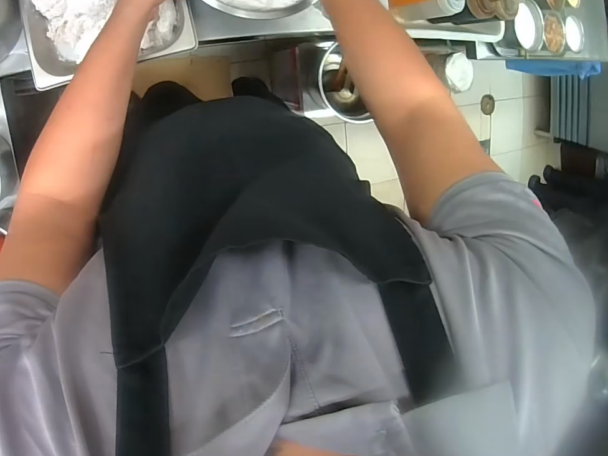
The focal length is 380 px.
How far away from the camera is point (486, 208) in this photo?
0.897 ft

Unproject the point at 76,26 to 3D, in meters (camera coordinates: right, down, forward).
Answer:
(-0.344, -0.303, 0.451)

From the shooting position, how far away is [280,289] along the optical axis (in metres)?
0.239

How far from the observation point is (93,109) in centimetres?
34.9

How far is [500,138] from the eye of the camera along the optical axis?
1929mm

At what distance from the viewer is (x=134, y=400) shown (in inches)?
6.87

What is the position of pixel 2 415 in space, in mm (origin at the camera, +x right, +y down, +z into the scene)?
(-152, 116, 143)

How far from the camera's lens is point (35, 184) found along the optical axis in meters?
0.317

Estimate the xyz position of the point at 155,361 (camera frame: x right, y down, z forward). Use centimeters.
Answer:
(-7.6, 7.6, 19.0)

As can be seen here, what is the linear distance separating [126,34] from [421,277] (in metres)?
0.381

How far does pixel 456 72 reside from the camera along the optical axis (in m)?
1.420

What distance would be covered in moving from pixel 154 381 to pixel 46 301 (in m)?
0.116

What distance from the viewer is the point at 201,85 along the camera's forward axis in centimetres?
125.9

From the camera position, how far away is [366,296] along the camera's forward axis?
225 mm
